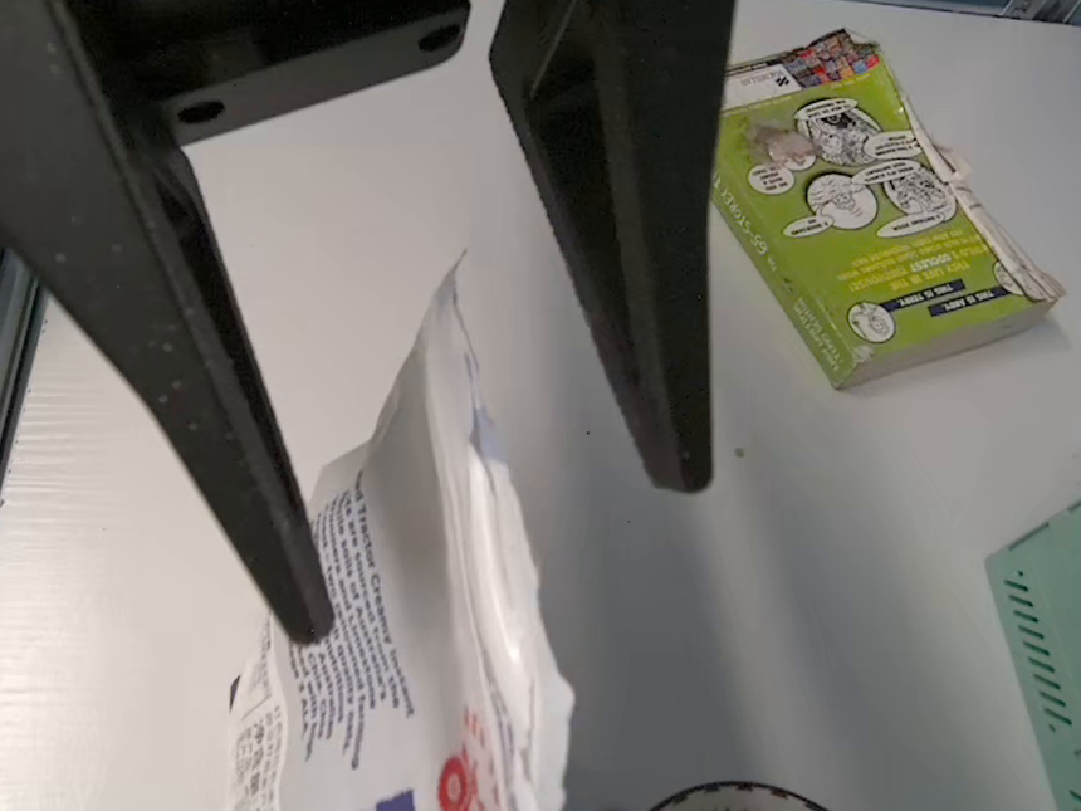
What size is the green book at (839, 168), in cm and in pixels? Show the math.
Real span ≈ 19.4 cm
Edge pixels: (768, 59), (956, 350)
Apparent span = √((956 − 768)² + (350 − 59)²) = 346 px
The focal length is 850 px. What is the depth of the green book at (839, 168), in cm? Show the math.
Distance from the camera = focal length × real span ÷ apparent span = 850 × 19.4 ÷ 346 = 47.7 cm
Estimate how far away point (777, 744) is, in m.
0.331
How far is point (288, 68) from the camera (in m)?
0.113
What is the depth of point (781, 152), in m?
0.477
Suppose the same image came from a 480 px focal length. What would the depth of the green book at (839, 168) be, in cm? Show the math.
Distance from the camera = focal length × real span ÷ apparent span = 480 × 19.4 ÷ 346 = 26.9 cm
